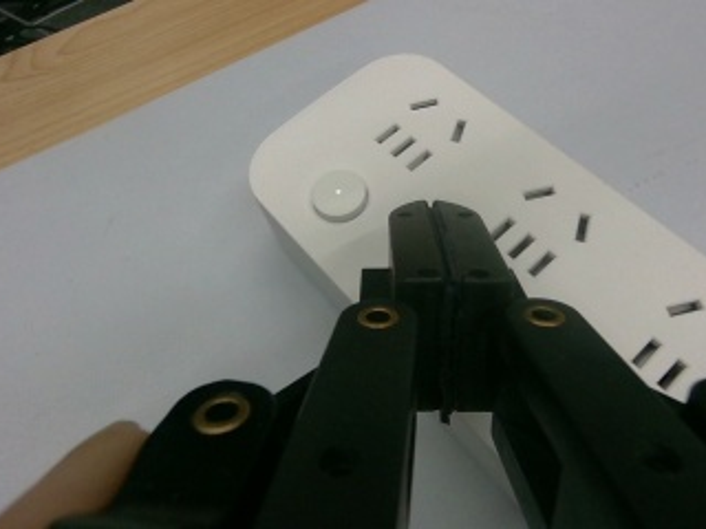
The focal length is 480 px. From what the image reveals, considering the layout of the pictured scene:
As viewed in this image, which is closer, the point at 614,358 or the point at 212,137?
the point at 614,358

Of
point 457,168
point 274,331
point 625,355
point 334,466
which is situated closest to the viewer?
point 334,466

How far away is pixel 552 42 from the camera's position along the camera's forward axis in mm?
184

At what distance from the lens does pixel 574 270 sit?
0.369ft

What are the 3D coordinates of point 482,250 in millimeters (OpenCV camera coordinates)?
(24, -3, 88)

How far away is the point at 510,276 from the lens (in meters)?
0.08

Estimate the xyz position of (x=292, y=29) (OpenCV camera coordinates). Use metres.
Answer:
(-0.029, -0.115, 0.237)

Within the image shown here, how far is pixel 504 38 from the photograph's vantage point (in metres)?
0.19

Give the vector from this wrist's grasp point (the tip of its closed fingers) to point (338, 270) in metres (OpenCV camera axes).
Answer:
(-0.024, -0.001, 0.014)

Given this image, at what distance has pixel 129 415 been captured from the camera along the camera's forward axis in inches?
5.84

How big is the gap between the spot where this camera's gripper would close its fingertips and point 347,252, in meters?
0.03

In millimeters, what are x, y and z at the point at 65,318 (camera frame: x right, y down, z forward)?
(-94, 18, 166)

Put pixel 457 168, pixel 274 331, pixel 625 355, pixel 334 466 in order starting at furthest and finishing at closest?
1. pixel 274 331
2. pixel 457 168
3. pixel 625 355
4. pixel 334 466

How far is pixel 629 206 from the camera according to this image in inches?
4.62

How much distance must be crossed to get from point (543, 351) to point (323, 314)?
3.62 inches

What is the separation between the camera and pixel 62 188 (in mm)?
190

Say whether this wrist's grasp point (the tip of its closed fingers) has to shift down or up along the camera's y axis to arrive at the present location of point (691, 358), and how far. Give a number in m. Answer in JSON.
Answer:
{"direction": "down", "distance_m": 0.019}

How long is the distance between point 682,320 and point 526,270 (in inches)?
1.45

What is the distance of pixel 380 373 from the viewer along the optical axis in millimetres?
64

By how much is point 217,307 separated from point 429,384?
0.09m

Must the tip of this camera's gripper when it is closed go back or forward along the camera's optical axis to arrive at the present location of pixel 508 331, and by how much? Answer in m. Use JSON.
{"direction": "back", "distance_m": 0.038}

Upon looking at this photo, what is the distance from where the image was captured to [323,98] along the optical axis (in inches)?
5.89

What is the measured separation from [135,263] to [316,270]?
74 mm

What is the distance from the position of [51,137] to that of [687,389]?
0.26 m

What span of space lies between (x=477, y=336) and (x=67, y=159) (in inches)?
7.22

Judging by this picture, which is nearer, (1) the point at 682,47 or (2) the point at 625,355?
(2) the point at 625,355

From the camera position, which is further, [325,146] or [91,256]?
[91,256]
